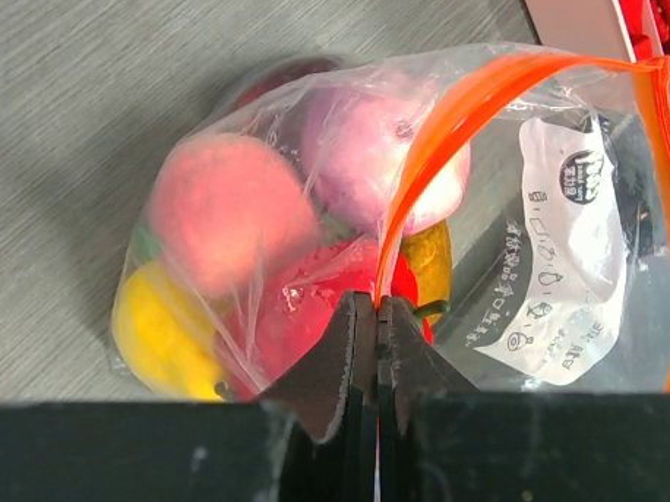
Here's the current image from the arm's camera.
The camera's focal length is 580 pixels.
The image puts the surface at x=364, y=281 at a depth of 21.9 centimeters.
The surface at x=571, y=324 and the surface at x=228, y=2 sit about 24.7 centimeters from each other.
Of the surface at x=455, y=21 and the surface at x=111, y=220, the camera is farther from the surface at x=455, y=21.
